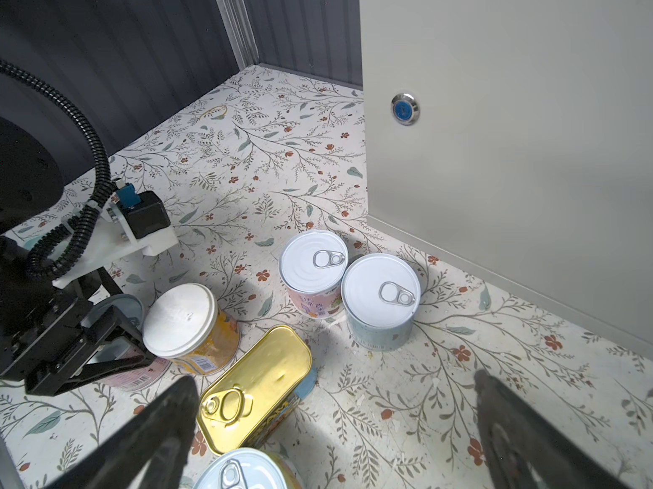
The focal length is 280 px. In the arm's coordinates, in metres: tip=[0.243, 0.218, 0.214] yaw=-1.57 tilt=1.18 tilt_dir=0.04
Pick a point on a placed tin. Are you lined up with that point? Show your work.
Placed tin: pixel (380, 281)
Where the gripper would land if lowered straight down: (358, 452)
Offset right in the picture: about 0.030 m
Offset up in the picture: about 0.121 m
Picture right, in the arm's axes = (cos(yaw), sin(yaw)) = (cos(-1.57), sin(-1.57)) = (0.001, -1.000)
Picture up, in the arm's axes = (-sin(yaw), cos(yaw)) = (1.000, 0.001)
Move = offset right * picture right + offset up * picture up = 0.030 * (0.001, -1.000) + 0.121 * (1.000, 0.001) = (0.121, -0.030) m
Target = tip + move = (0.243, 0.218) + (0.121, -0.030) = (0.364, 0.188) m
Length of the move = sqrt(0.121^2 + (-0.030)^2) = 0.125 m
Lined up (within 0.02 m)? 0.125 >= 0.02, so no
